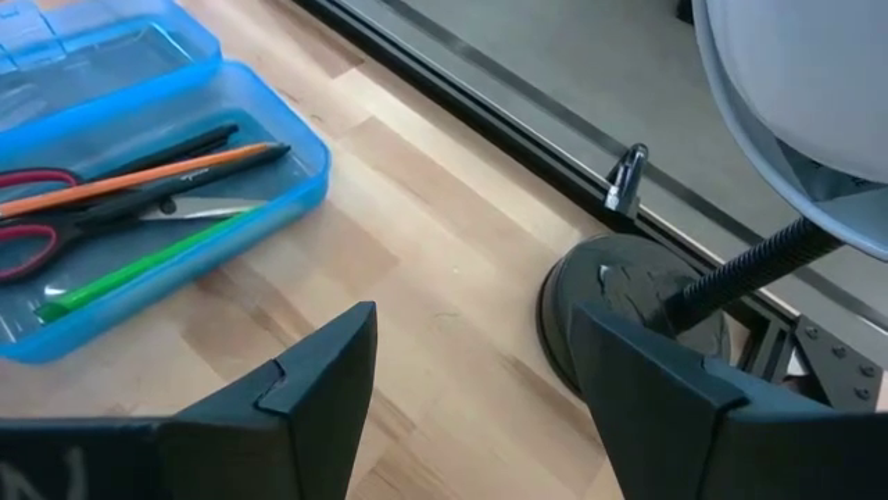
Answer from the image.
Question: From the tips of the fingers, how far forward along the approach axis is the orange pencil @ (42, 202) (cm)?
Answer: Still 16.2 cm.

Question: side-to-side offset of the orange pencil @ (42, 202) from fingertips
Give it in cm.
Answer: I'd say 24.8 cm to the left.

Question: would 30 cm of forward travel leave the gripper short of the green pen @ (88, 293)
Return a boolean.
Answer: False

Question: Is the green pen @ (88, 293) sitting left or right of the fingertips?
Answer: Hmm, left.

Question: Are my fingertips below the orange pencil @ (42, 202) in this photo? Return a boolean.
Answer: True.

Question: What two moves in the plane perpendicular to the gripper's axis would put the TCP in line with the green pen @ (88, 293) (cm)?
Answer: It's 20.7 cm to the left and 5.5 cm down in the gripper's frame.

